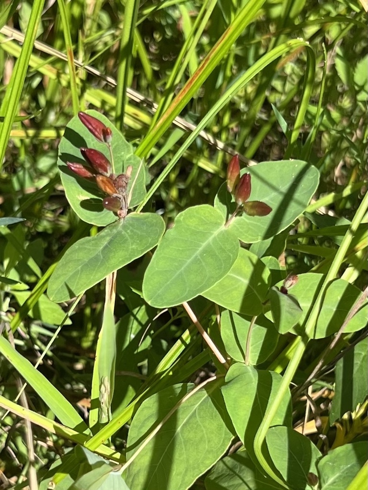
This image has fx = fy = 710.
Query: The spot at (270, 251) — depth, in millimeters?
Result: 206
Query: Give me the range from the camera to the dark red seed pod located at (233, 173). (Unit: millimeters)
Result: 188
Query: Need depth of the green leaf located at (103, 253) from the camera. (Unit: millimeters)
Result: 181
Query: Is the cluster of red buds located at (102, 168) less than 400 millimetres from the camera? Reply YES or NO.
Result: YES
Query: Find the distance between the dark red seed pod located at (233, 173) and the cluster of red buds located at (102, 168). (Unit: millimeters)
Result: 35
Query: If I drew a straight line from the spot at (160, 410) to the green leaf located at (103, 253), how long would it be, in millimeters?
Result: 44
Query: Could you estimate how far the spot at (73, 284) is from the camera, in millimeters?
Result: 178
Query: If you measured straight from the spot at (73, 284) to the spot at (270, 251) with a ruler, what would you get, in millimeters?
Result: 61
